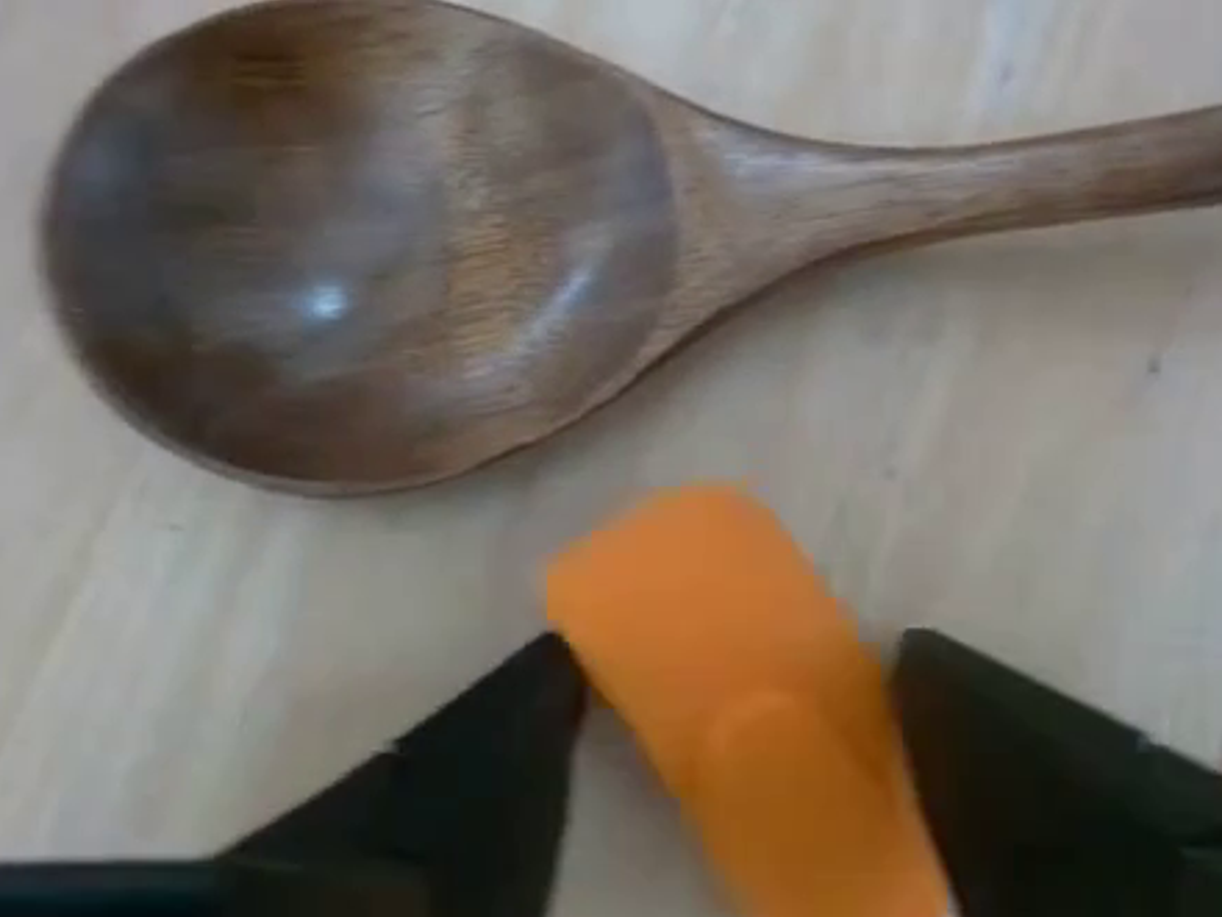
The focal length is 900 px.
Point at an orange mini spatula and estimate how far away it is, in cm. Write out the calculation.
Location: (726, 654)
Edge pixels: (679, 797), (882, 666)
Size in pixels = √((882 − 679)² + (797 − 666)²) = 242 px
Physical size ≈ 2.4 cm
Distance from the camera = focal length × physical size ÷ size in pixels = 900 × 2.4 ÷ 242 = 8.9 cm
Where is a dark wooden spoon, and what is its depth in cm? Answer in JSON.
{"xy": [398, 223], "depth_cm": 8.8}
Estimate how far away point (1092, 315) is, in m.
0.090
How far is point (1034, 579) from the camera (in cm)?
9.0
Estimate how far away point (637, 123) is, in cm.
8.8
